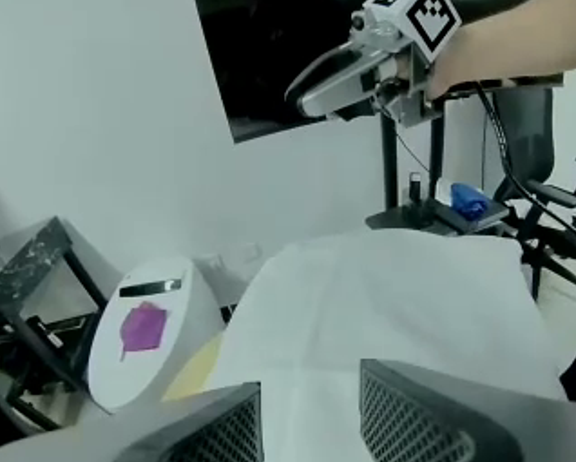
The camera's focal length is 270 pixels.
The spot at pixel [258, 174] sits 111.7 cm from the camera.
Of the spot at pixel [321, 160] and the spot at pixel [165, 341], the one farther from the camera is the spot at pixel [321, 160].
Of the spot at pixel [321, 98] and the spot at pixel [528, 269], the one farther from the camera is the spot at pixel [528, 269].
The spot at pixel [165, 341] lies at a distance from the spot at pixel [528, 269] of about 177.3 cm.
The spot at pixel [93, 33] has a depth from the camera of 74.7 cm.
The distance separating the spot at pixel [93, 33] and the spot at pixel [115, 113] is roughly 31.0 cm.
